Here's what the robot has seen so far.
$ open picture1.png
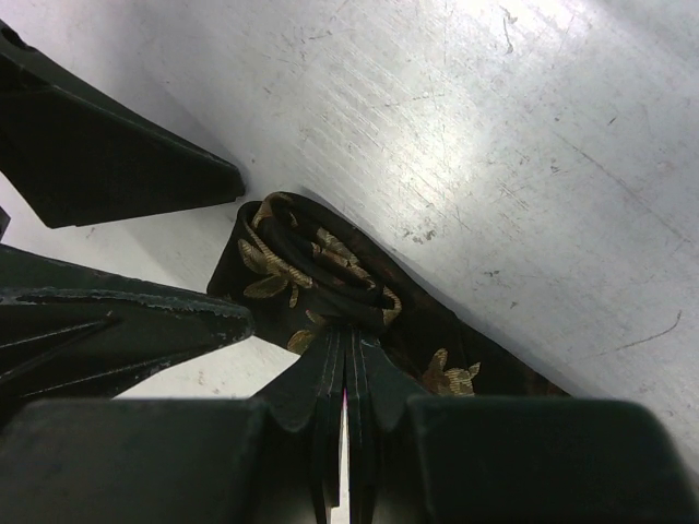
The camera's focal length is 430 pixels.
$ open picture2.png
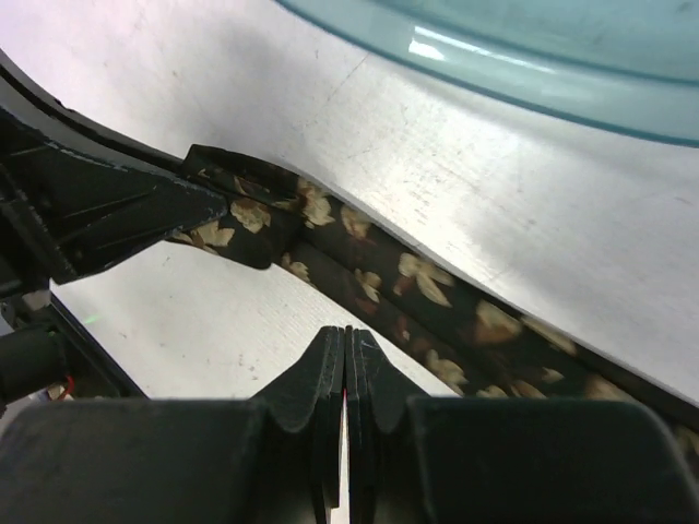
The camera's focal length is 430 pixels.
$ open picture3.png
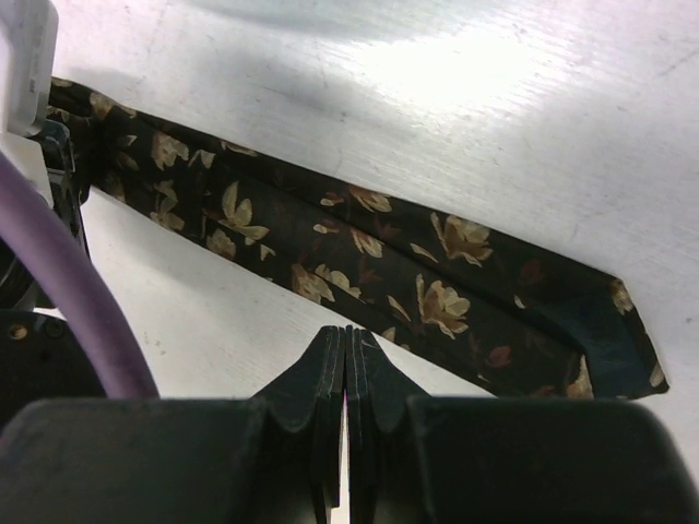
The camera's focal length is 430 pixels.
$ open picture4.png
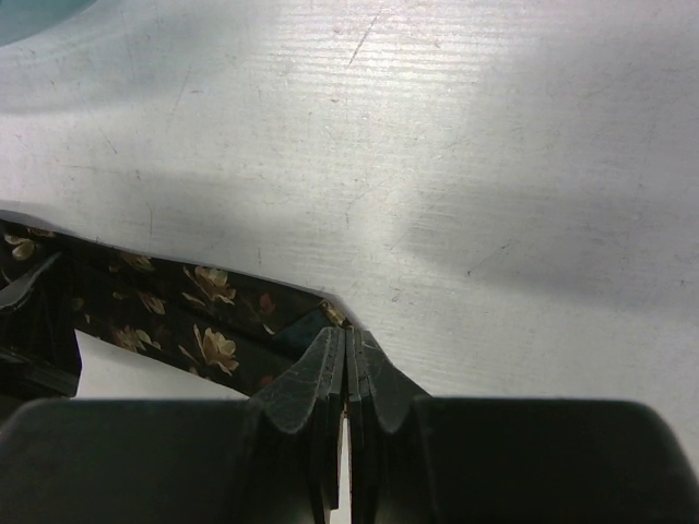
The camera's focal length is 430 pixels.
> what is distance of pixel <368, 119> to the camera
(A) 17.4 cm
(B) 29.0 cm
(A) 17.4 cm
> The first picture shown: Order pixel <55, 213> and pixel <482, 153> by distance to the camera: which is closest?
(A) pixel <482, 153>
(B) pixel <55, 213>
(A) pixel <482, 153>
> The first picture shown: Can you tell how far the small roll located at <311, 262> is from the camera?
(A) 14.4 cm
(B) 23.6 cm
(A) 14.4 cm
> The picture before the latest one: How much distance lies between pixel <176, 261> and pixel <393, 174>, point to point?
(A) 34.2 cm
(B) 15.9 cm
(B) 15.9 cm
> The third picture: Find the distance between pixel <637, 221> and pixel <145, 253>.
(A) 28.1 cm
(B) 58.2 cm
(A) 28.1 cm
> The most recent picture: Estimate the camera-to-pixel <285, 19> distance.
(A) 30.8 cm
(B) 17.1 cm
(B) 17.1 cm
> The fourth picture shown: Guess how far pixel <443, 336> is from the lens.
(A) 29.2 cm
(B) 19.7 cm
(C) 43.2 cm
(B) 19.7 cm
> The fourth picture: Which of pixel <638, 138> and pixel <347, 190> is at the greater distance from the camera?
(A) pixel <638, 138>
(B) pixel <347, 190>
(B) pixel <347, 190>
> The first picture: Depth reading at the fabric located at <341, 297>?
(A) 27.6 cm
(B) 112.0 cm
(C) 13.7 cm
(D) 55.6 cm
(C) 13.7 cm
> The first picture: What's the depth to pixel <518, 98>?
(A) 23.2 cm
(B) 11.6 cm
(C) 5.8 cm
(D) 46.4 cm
(B) 11.6 cm
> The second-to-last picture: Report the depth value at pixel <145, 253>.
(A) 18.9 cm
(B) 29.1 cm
(B) 29.1 cm
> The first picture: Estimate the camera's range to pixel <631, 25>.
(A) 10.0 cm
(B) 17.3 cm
(A) 10.0 cm
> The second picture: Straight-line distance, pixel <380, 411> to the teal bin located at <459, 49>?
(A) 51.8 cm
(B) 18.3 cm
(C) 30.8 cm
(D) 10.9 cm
(D) 10.9 cm
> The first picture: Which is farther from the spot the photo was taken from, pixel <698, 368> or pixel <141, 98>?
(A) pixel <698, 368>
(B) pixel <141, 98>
(B) pixel <141, 98>
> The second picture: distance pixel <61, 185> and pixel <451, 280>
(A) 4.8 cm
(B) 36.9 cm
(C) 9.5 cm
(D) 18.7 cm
(D) 18.7 cm
